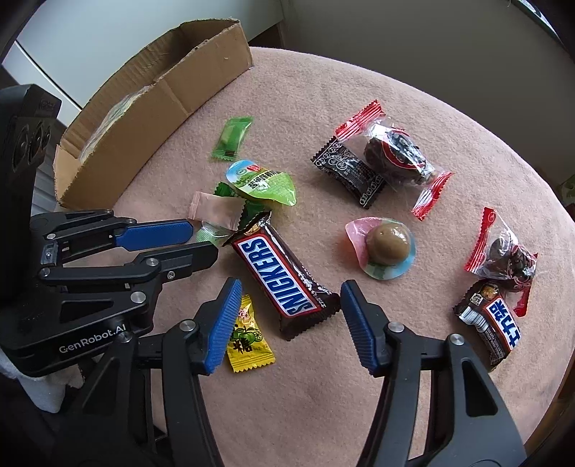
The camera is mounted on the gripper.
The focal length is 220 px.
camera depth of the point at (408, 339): 3 in
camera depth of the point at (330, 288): 5 in
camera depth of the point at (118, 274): 3 in
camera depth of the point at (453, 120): 6 in
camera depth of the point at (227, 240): 5 in
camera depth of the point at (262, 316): 5 in
